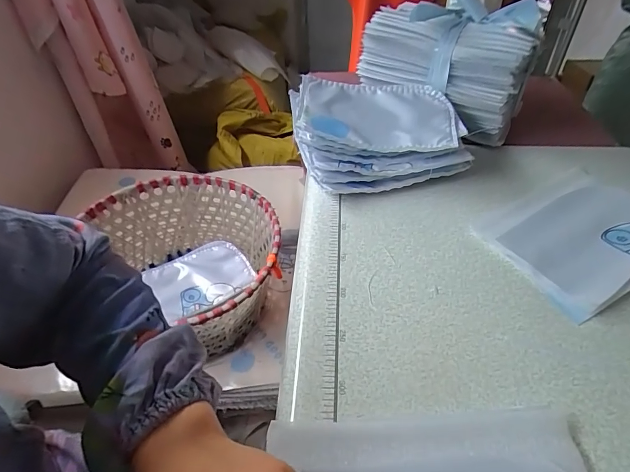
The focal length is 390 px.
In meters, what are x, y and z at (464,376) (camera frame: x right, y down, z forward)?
(0.131, 0.122, 0.329)

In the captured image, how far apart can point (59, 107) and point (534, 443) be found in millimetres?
1518

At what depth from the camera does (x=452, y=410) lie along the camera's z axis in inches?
12.09

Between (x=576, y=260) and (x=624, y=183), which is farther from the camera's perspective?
(x=624, y=183)

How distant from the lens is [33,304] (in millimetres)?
321

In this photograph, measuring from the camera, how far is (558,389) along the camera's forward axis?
1.031 feet

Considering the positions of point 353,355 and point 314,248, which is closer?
point 353,355

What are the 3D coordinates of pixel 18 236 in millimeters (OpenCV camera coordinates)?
(-220, 1, 315)

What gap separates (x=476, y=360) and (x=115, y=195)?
84.0 centimetres

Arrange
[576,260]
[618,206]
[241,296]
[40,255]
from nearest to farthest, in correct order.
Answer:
1. [40,255]
2. [576,260]
3. [618,206]
4. [241,296]

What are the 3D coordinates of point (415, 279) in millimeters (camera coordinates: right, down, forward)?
(108, 46, 408)

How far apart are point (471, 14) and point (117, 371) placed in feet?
2.010

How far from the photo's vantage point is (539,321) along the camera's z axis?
0.363 metres

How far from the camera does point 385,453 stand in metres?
0.284

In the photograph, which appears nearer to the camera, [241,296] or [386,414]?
[386,414]

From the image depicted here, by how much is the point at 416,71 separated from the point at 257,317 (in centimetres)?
60.8

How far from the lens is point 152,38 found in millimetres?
1516

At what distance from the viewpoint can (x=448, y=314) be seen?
375 millimetres

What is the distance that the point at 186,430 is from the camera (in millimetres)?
271

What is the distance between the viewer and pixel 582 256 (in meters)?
0.409

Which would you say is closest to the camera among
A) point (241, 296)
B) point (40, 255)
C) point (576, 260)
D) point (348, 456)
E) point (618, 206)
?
point (348, 456)

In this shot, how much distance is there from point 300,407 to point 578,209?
409 mm

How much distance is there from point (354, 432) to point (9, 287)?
27.3 cm
